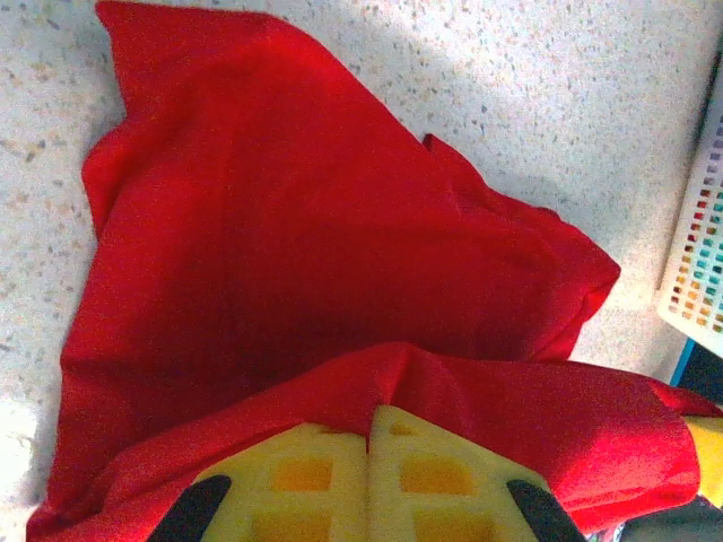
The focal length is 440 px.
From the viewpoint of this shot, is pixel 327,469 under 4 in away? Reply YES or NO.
YES
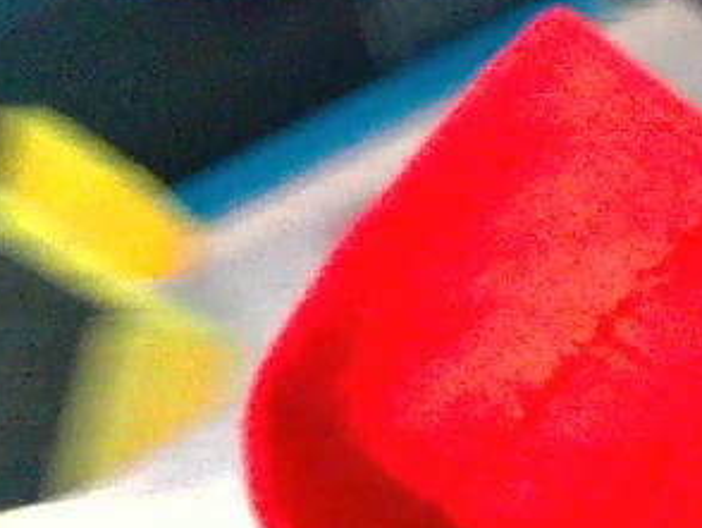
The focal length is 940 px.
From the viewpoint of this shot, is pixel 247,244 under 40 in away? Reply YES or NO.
YES
